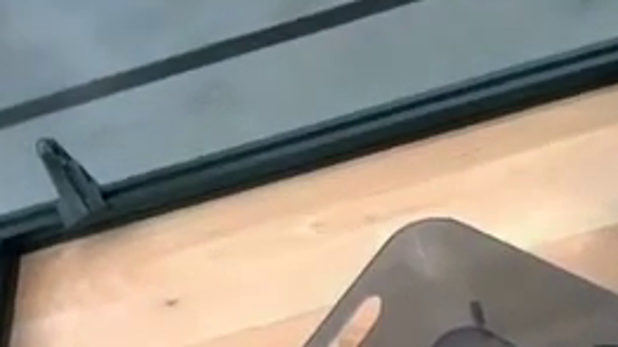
please estimate depth for pixel x=385, y=131
Answer:
47.9 centimetres
What's the camera's distance to pixel x=477, y=239?
Answer:
32.3 centimetres
Nearer to camera: pixel x=211, y=156, or pixel x=119, y=76?
Answer:
pixel x=211, y=156
Depth of pixel x=612, y=322 from the viewer?
Answer:
29.7 centimetres
Distance from camera: which is greater, pixel x=133, y=298 or pixel x=244, y=57?
Answer:
pixel x=244, y=57
